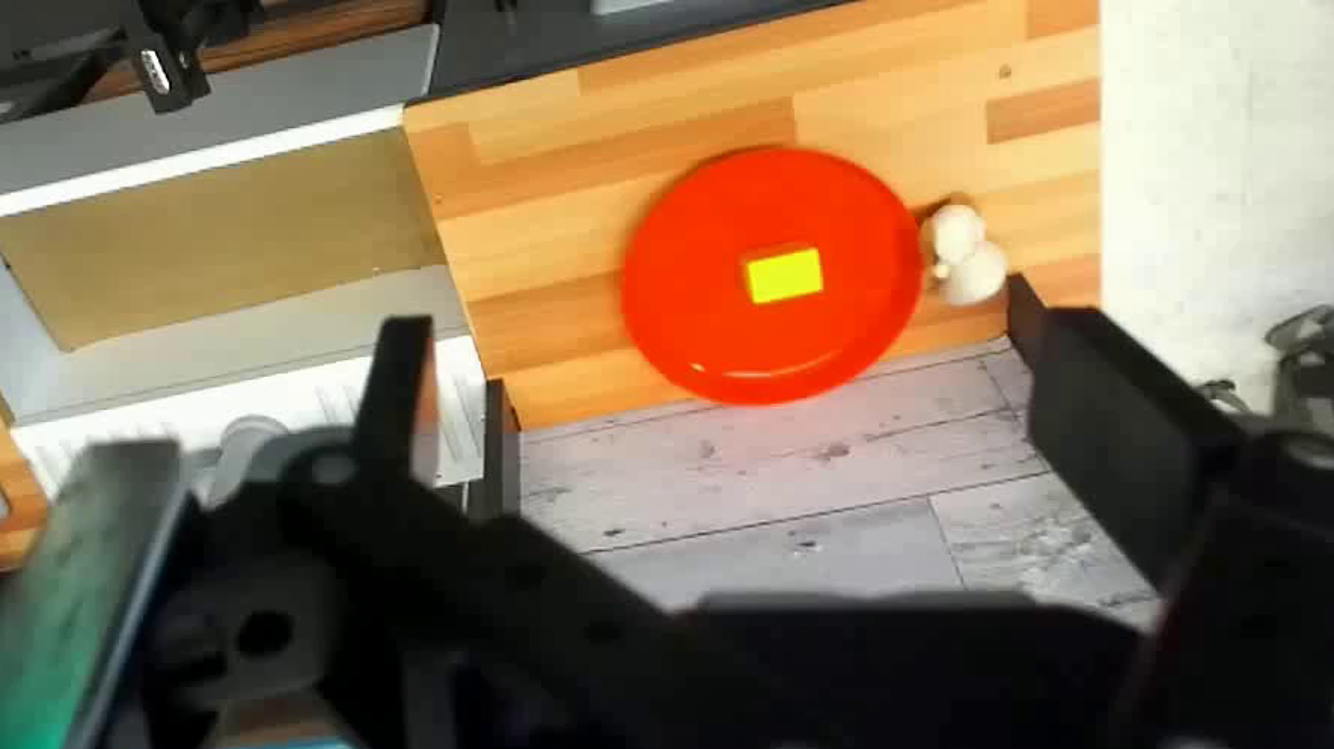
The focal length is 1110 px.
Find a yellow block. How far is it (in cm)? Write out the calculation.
Pixel: (784, 276)
Endpoints: (748, 284), (821, 268)
Apparent span = sqrt((821 - 748)^2 + (284 - 268)^2) = 75 px
Real span: about 4.6 cm
Depth = focal length * real span / apparent span = 1110 * 4.6 / 75 = 68.1 cm
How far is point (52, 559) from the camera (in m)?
0.10
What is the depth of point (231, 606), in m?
0.11
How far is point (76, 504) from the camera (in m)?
0.10
